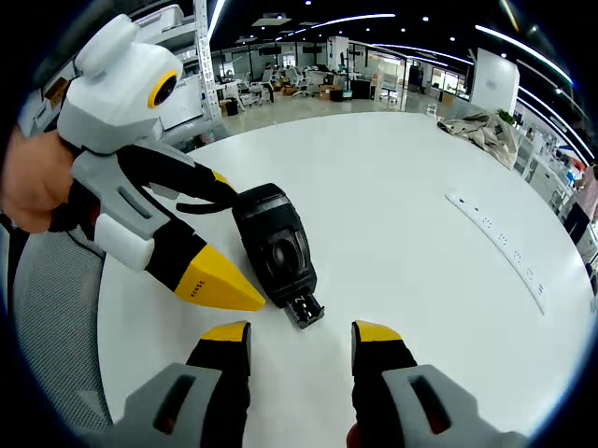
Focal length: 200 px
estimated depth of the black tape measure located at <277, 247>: 0.13 m
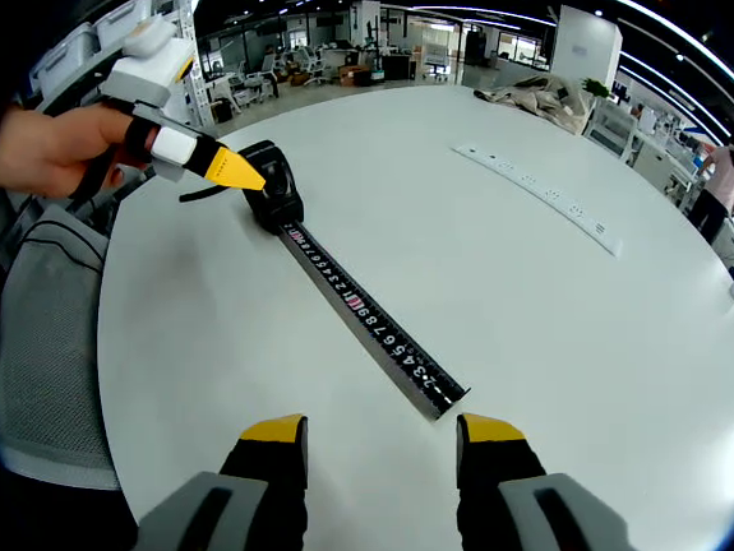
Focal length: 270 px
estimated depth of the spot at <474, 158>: 0.38 m
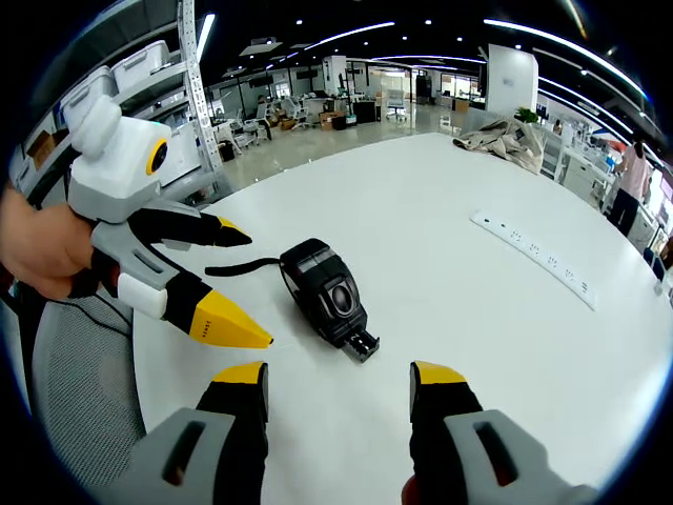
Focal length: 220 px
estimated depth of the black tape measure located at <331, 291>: 0.18 m
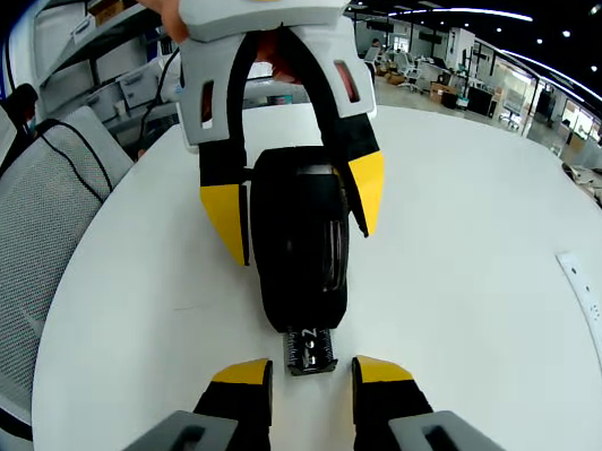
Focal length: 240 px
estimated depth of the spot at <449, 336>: 0.12 m
